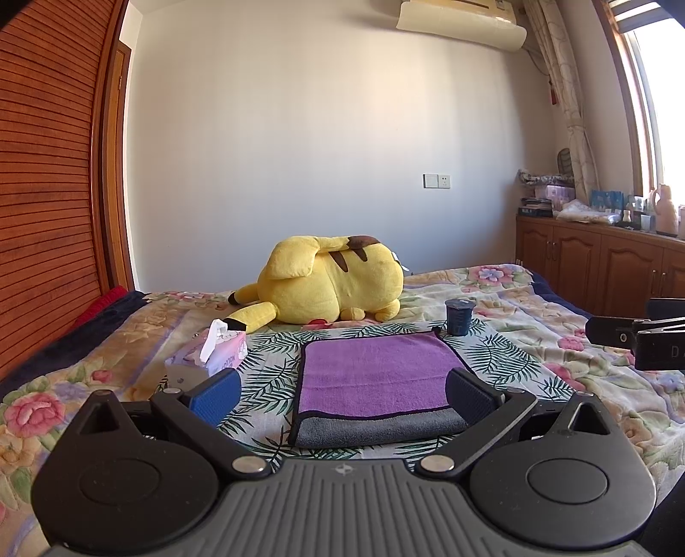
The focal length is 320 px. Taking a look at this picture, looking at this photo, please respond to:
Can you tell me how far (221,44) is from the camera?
1392 mm

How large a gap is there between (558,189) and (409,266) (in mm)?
1083

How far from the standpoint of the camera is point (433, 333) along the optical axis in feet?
2.179

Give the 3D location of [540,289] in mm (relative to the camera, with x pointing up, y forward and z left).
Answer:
(27, 1001, -704)

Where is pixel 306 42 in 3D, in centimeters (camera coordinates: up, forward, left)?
(152.7, 145.5, 23.5)

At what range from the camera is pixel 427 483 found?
0.054m

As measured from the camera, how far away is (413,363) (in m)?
0.542

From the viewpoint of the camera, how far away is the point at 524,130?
5.612ft

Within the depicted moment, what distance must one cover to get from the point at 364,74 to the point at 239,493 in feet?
6.653

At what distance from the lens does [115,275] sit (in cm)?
82.9

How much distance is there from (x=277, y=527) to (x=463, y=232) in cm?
203.0

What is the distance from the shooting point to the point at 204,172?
64.03 inches

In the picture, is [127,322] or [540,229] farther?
[540,229]

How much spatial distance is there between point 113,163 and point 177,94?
22.32 inches

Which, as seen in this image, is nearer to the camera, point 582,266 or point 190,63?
point 582,266

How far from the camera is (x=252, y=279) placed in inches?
72.42

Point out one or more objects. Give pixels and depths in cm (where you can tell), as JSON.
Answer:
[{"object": "wooden wardrobe", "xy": [46, 171]}, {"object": "dark blue cup", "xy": [459, 316], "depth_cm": 64.4}, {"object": "tissue box", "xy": [213, 355], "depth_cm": 47.5}, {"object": "floral bedspread", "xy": [534, 325], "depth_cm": 72.3}, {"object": "yellow plush toy", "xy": [334, 282], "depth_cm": 81.8}, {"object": "purple towel", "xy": [377, 372], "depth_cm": 51.7}]

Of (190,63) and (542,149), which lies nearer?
(190,63)
